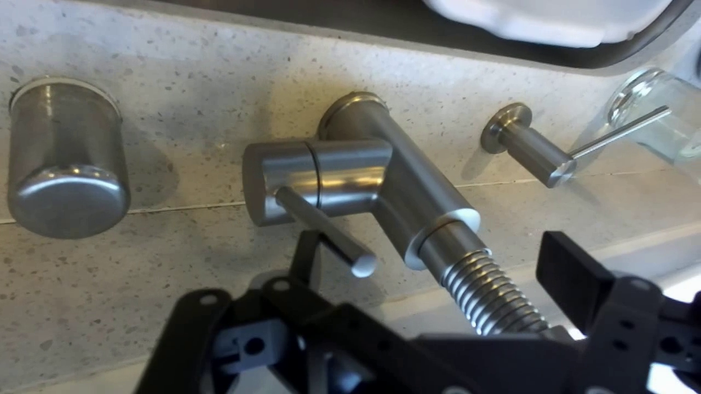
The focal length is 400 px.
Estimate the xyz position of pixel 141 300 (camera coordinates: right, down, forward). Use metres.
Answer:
(-0.112, 0.054, 0.212)

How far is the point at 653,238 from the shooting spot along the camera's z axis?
0.439m

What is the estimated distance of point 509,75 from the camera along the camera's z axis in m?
0.323

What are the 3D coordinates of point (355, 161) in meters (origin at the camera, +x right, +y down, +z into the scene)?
(0.001, -0.020, 0.217)

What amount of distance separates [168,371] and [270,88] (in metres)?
0.186

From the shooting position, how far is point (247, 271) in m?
0.247

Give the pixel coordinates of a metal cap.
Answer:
(68,158)

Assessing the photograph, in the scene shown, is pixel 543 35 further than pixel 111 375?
Yes

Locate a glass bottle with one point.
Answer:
[670,93]

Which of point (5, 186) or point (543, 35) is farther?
point (543, 35)

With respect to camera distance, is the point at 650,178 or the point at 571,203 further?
the point at 650,178

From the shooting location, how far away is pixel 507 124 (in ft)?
1.168

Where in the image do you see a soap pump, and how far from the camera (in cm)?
(531,145), 33.6 cm

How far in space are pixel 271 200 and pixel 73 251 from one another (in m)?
0.118

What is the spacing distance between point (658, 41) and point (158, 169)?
474mm

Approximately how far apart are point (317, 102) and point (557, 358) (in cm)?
20.8

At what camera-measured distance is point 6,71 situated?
0.178 metres

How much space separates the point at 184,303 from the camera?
10.5 cm

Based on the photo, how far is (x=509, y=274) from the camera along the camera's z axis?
325 millimetres

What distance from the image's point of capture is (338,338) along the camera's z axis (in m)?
0.086
